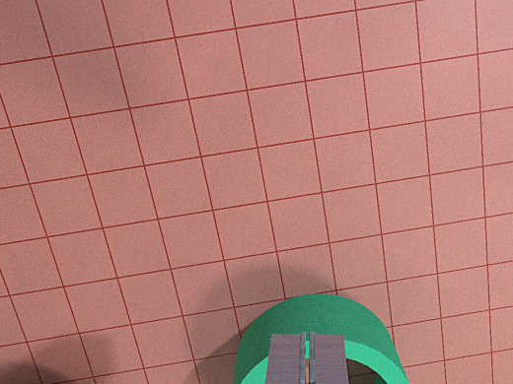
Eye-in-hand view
Operator: Quick one: depth of the roll of tape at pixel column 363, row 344? Measure in inches. Digits only.
Robot: 10.1
Operator: The gripper tips — how far from the spot at pixel column 483, row 383? Measure in inches. Digits only.
Robot: 8.3
Operator: how much do we shift the wrist sideways to center the fingers on the roll of tape
Measure in inches.
Robot: 1.0 to the right
Operator: Forward distance along the tool axis, fingertips to the spot at pixel column 93, row 111? Measure in inches. Digits only.
Robot: 5.0
Operator: To aim the TCP right at the spot at pixel column 93, row 111, is that up or down in the image?
Robot: up
Operator: The gripper needs to line up with the spot at pixel column 93, row 111; what side-to-side move does that take? Measure in inches.
Robot: 4.1 to the left
